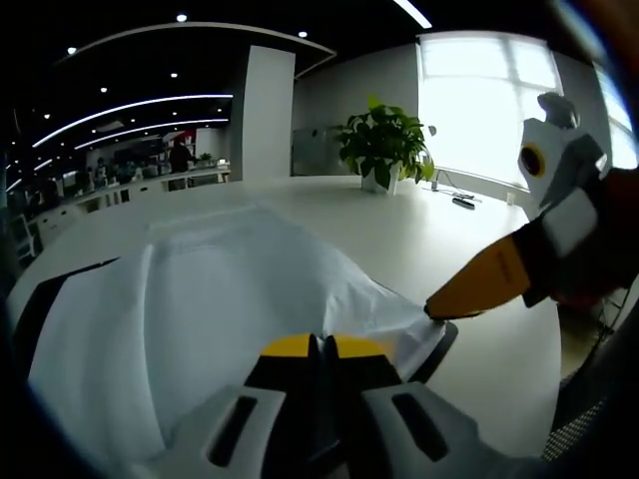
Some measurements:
Q1. The white column @ (266, 116) to the spot at pixel (193, 296), how far?
A1. roughly 114.0 in

Q2. The spot at pixel (391, 199) to the spot at pixel (336, 232), how far?
A2. roughly 14.8 in

Q3. The spot at pixel (338, 242) to the spot at pixel (387, 197), how far?
A3. roughly 17.8 in

Q4. The spot at pixel (209, 125) to the spot at pixel (164, 322), how far?
A4. roughly 273.5 in

Q5. Is the white column @ (266, 116) less than 70 in away from where the picture was taken? Return a boolean.
A5. false

Q6. Depth-wise, which is further back, the spot at pixel (209, 125) or the spot at pixel (193, 296)?
A6. the spot at pixel (209, 125)

Q7. How far off is the spot at pixel (391, 199) from whoever took this picture?
A7. roughly 24.7 in

